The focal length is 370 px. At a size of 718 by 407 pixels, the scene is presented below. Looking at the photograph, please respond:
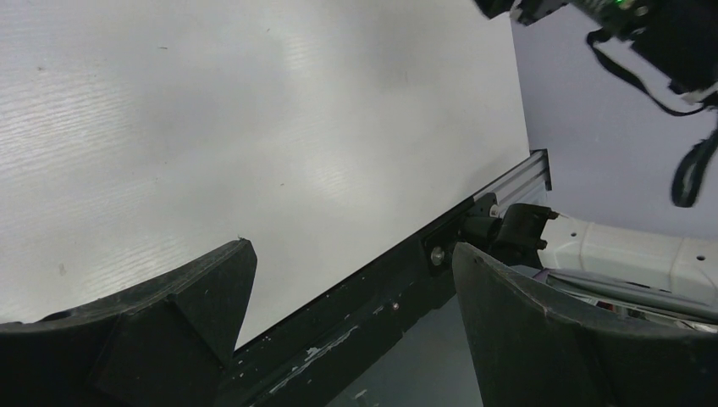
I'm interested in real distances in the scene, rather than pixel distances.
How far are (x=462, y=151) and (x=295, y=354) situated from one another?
40.1 cm

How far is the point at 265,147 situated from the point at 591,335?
377 mm

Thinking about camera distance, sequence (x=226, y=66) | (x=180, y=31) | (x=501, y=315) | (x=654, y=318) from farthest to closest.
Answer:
1. (x=654, y=318)
2. (x=226, y=66)
3. (x=180, y=31)
4. (x=501, y=315)

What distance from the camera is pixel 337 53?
1.453 feet

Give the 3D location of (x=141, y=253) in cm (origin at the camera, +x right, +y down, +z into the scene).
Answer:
(-20.2, 4.1, 33.1)

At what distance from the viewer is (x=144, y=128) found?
324 millimetres

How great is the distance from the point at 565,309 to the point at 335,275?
0.402 meters

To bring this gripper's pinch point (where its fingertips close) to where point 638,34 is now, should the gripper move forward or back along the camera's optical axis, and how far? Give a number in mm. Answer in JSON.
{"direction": "forward", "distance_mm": 66}

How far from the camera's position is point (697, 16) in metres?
0.196

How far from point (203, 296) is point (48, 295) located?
0.933ft

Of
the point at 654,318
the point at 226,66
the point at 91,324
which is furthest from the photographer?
the point at 654,318

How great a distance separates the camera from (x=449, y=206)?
1.957 ft

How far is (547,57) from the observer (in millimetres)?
702

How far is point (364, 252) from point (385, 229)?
4.6cm

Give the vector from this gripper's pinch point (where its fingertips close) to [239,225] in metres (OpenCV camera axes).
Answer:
(-0.126, 0.002, 0.235)

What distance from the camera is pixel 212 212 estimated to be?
0.367m

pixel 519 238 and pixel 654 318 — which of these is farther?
pixel 654 318

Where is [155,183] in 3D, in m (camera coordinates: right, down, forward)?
(-0.191, -0.022, 0.333)

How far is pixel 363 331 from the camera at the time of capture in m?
0.500

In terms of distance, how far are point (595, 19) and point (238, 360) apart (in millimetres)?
434

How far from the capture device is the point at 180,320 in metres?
0.091

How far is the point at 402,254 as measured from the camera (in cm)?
53.7

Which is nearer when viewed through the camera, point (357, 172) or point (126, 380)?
point (126, 380)

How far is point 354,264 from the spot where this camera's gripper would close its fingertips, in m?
0.340

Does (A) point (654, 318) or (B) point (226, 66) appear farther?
(A) point (654, 318)

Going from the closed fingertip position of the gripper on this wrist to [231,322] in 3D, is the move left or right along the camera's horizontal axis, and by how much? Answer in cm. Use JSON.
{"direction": "left", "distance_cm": 4.0}

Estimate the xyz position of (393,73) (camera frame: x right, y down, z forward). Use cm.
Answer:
(4.0, -18.3, 50.1)
